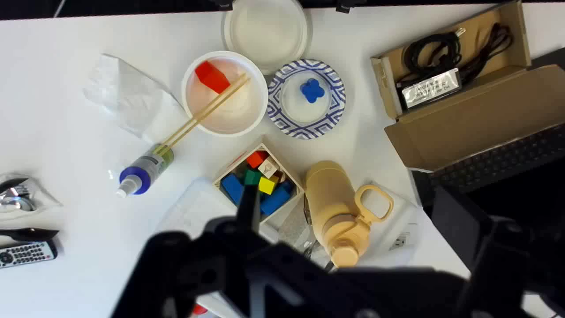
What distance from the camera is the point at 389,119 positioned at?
0.655m

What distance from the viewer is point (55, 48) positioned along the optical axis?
592 millimetres

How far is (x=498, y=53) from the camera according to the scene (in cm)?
60.7

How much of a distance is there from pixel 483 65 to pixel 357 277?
0.659m

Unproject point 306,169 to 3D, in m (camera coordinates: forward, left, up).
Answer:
(0.686, -0.047, -0.019)

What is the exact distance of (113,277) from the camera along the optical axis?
76.7cm

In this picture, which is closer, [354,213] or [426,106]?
[354,213]

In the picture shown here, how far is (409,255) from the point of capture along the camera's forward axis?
0.720m

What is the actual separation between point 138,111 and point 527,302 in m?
1.031

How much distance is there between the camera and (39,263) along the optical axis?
0.747m

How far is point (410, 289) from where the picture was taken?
8.9 cm

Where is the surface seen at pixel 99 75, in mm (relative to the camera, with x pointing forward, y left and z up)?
(610, 347, 159)

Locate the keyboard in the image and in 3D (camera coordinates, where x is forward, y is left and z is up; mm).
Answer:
[507,159], at (685, -472, 2)

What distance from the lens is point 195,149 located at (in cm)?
66.4

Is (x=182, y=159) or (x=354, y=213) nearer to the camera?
(x=354, y=213)

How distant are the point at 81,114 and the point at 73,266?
0.370 m

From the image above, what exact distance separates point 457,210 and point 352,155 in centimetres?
54.7

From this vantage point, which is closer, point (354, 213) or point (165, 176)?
point (354, 213)
